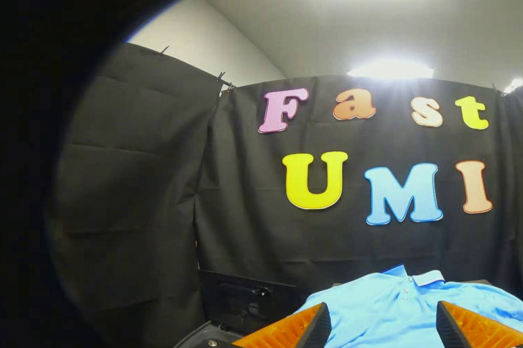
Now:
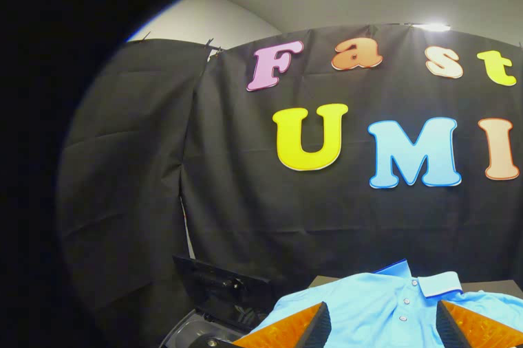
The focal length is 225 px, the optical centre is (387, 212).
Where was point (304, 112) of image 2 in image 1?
[310, 157]
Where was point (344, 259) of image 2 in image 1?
hidden
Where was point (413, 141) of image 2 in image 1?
[401, 184]
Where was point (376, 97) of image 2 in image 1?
[370, 145]
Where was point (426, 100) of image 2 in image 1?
[412, 147]
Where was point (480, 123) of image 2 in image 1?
[457, 166]
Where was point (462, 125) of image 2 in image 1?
[442, 169]
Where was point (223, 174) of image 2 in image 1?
[236, 207]
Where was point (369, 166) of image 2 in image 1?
[366, 206]
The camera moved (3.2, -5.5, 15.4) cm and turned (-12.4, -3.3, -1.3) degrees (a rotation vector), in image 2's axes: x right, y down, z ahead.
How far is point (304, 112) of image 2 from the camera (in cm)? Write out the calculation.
Same point in image 1: (310, 157)
Lens distortion: too large to triangulate
Depth ≈ 80.4 cm
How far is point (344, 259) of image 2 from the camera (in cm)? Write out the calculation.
Same point in image 1: hidden, so can't triangulate
Depth ≈ 90.4 cm
